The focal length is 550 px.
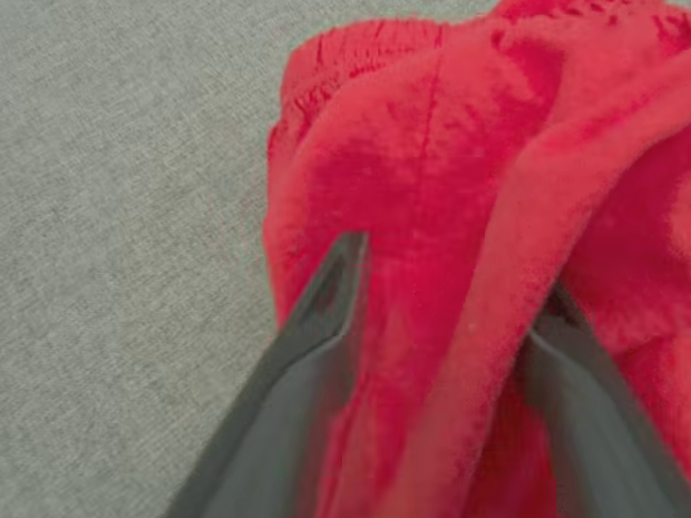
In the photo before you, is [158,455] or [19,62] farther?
[19,62]

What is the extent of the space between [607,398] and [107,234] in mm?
154

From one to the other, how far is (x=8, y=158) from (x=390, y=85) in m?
0.15

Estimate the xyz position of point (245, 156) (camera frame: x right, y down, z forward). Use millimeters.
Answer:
(-32, -34, 181)

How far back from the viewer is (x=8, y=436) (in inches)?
6.05

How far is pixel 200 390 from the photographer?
0.15 meters

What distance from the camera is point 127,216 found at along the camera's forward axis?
0.579 ft

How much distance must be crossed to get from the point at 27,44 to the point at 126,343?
0.464ft

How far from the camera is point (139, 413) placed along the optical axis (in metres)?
0.15

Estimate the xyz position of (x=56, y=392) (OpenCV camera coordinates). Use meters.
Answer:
(-0.077, 0.035, 0.157)

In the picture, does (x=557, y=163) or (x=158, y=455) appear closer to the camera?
(x=557, y=163)

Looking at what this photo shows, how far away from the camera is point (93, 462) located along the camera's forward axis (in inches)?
5.85

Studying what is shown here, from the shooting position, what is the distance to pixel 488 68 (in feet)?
0.32

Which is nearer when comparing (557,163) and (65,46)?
(557,163)

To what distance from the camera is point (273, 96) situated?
0.19m

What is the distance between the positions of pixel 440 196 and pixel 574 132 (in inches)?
1.12

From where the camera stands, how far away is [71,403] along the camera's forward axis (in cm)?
15.5

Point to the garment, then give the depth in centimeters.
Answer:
(592,172), 7.2 centimeters
